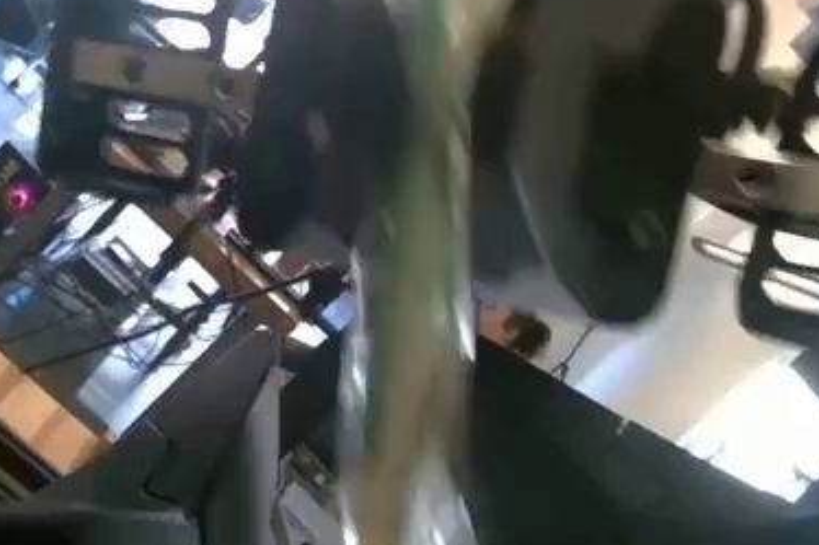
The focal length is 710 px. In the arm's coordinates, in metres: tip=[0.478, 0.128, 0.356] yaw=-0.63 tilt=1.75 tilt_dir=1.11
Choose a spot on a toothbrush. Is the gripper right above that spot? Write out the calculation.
Toothbrush: pixel (368, 460)
Spot straight below the gripper: (374, 349)
Error right in the picture ~ 0.004 m
Error up in the picture ~ -0.019 m
Picture right, in the arm's axes = (cos(yaw), sin(yaw)) = (cos(-0.63), sin(-0.63)) = (0.808, -0.589)
Picture up, in the arm's axes = (-sin(yaw), cos(yaw)) = (0.589, 0.808)
Move = error right * picture right + error up * picture up = 0.004 * (0.808, -0.589) + (-0.019) * (0.589, 0.808) = (-0.008, -0.018) m
Goal = tip + move = (0.478, 0.128) + (-0.008, -0.018) = (0.470, 0.110) m
Length of the move = sqrt((-0.008)**2 + (-0.018)**2) = 0.01970 m
Lined up (within 0.02 m)? 0.01970 < 0.02, so yes
